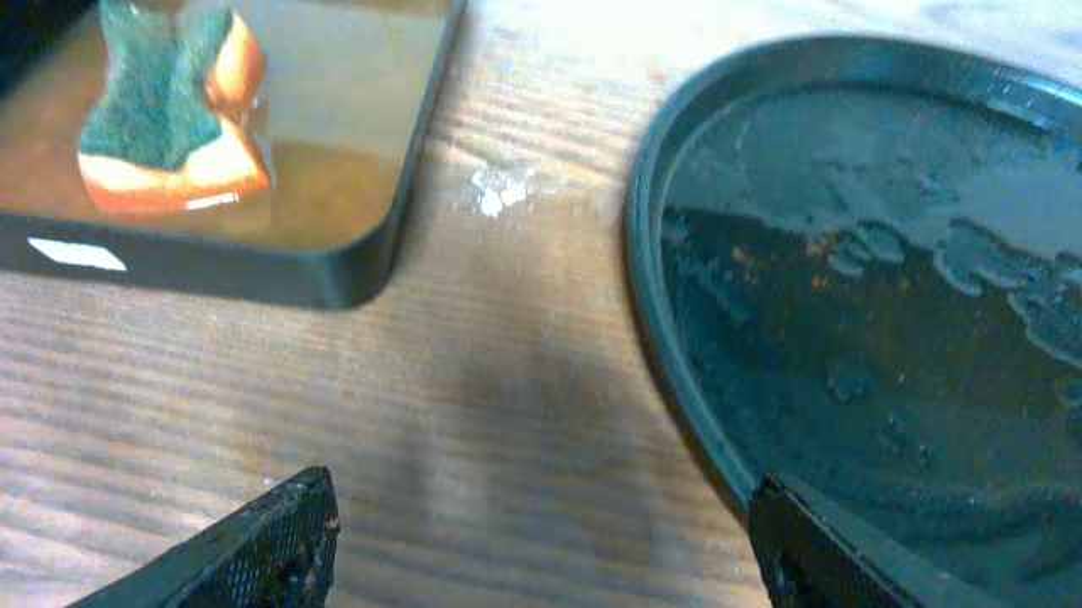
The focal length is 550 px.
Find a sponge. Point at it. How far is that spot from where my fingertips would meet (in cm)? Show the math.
Where the fingertips would meet: at (540, 499), depth ~ 9.5 cm
Sponge: at (171, 159), depth ~ 19.3 cm
Ahead = object depth - fingertip depth = 19.3 - 9.5 = 9.8 cm
Right of the fingertips ~ -13.2 cm
Down from the fingertips ~ -8.5 cm
Straight-line distance = sqrt(ahead**2 + right**2 + down**2) = sqrt(9.8**2 + (-13.2)**2 + (-8.5)**2) = 18.5 cm
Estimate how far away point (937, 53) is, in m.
0.322
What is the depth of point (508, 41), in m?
0.310
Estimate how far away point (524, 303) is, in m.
0.210
